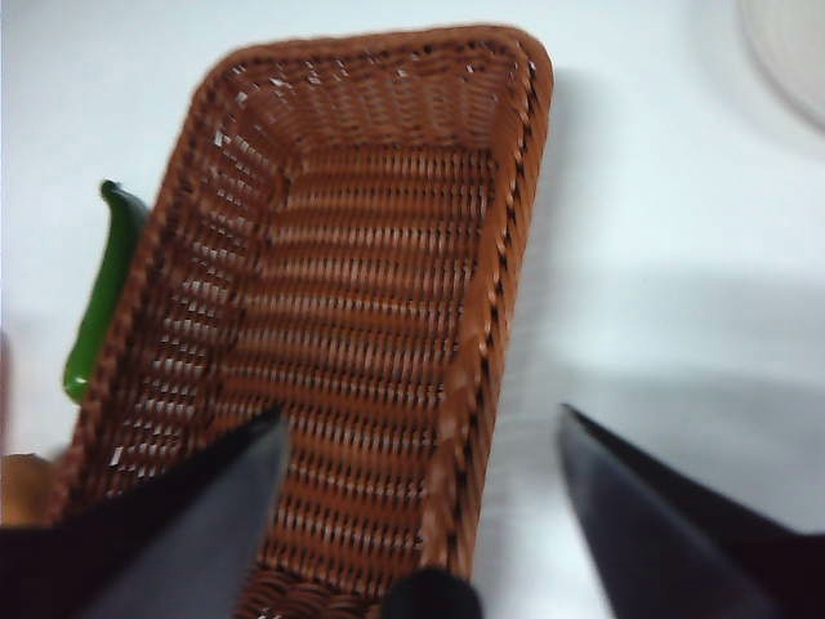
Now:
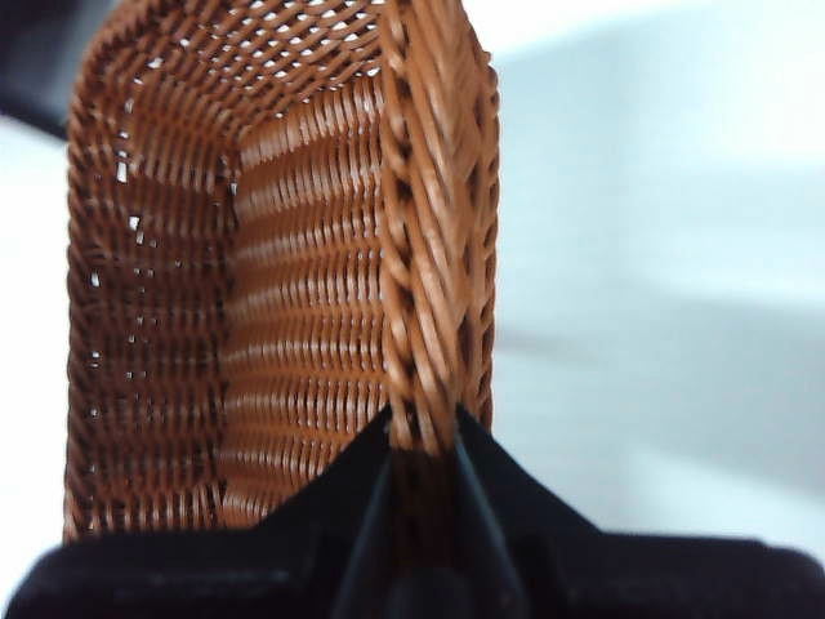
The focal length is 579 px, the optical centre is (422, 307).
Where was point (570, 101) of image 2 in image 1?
hidden
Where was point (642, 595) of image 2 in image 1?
on the gripper
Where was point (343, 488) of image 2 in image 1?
on the gripper
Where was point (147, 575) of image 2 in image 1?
on the gripper
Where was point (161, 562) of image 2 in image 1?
on the gripper
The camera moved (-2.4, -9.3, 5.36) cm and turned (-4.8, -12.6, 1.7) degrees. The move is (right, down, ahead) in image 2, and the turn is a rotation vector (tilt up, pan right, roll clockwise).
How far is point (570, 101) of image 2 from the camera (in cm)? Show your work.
Same point in image 1: hidden, so can't triangulate
Depth ≈ 30.4 cm
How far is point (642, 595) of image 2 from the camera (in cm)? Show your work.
Same point in image 1: it moves with the camera, so can't triangulate
Depth ≈ 5.4 cm
